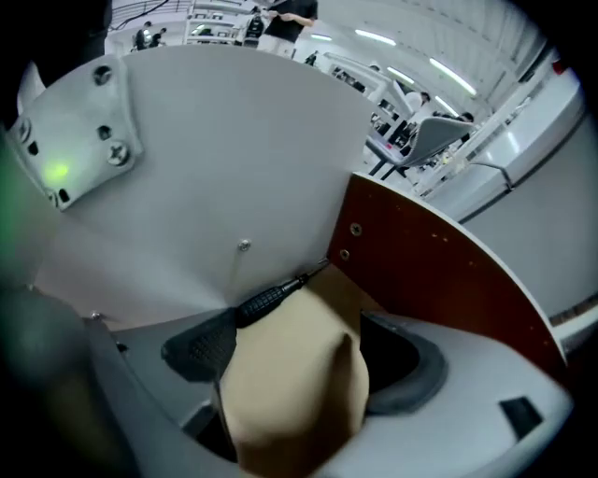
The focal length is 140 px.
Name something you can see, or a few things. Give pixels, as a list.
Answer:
- black-handled screwdriver [268, 300]

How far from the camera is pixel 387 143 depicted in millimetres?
636

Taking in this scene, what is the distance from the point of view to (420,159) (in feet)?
1.476

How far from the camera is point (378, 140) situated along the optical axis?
635 millimetres
